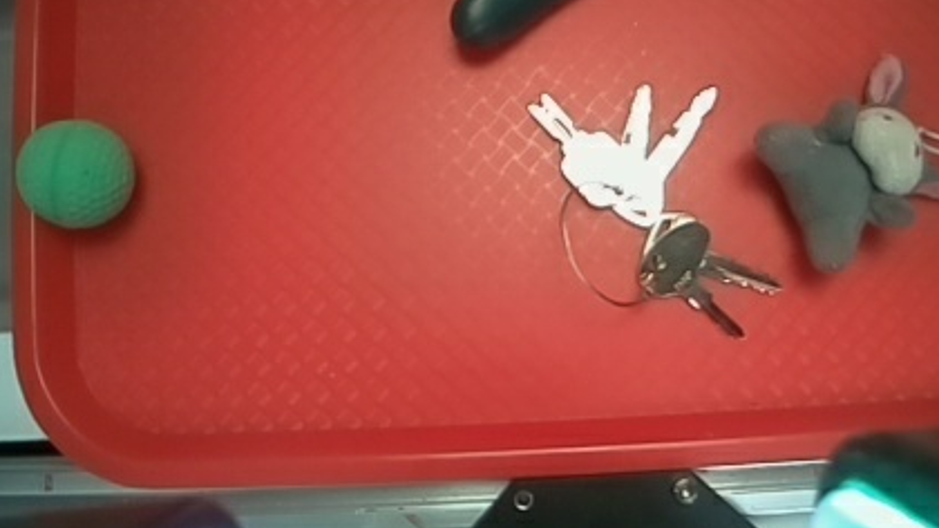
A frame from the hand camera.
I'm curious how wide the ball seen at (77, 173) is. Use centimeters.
3.9
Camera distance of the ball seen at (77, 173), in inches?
9.9
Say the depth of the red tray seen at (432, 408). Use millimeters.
286
